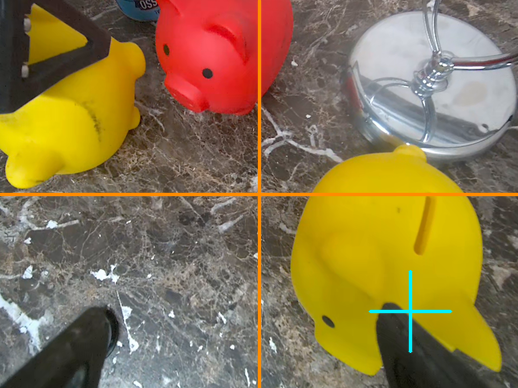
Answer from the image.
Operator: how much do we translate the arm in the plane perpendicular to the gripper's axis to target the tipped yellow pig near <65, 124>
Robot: left 0.122 m and up 0.018 m
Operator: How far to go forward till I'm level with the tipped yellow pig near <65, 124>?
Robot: approx. 0.125 m
